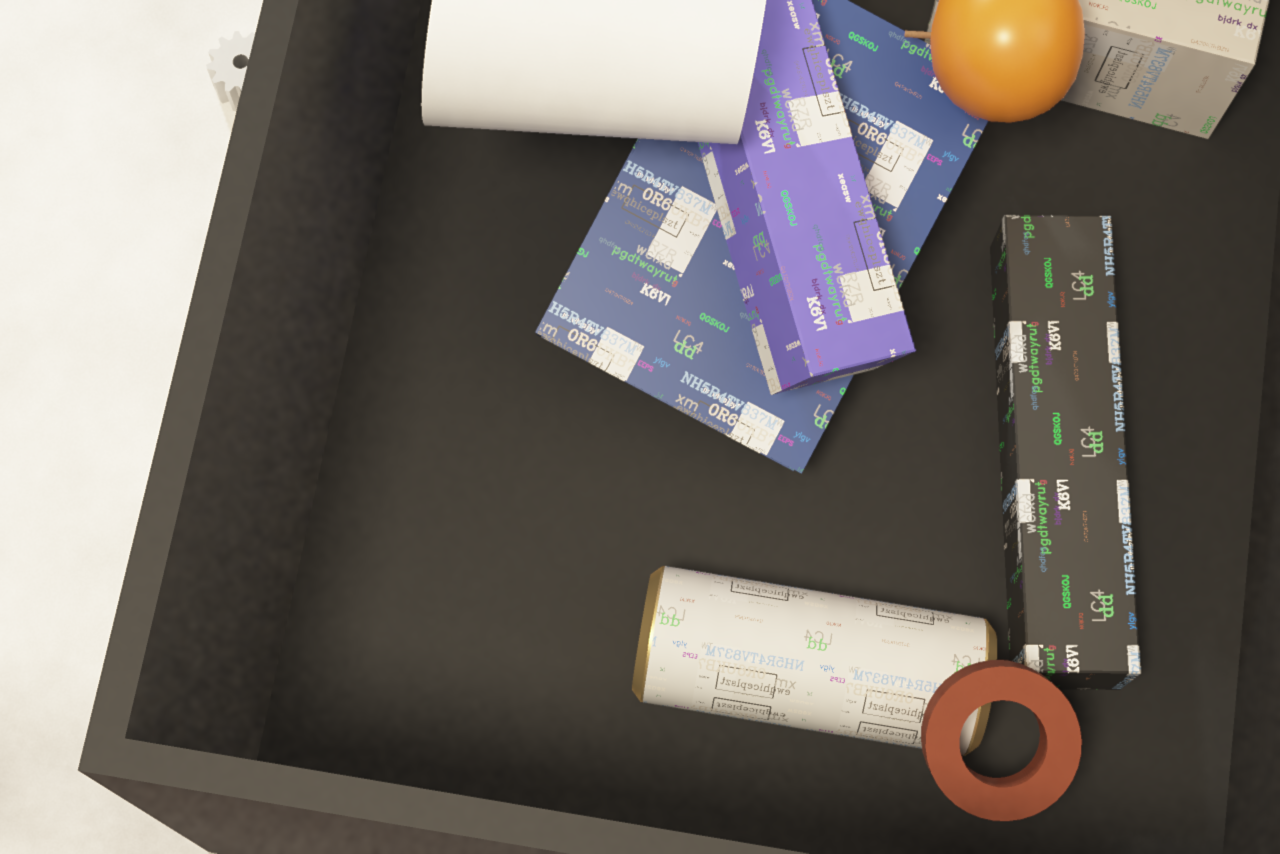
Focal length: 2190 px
Operator: Checking: how far is the can at pixel <802, 656> from my camera right now in centimetres?
Robot: 82
Operator: How far from the camera would you say the box at pixel <1063, 452> is in centimetres?
Robot: 86
Operator: Measure the straight-line distance from the can at pixel <802, 656> to the box at pixel <1063, 452>. Answer in centimetres.
Robot: 14
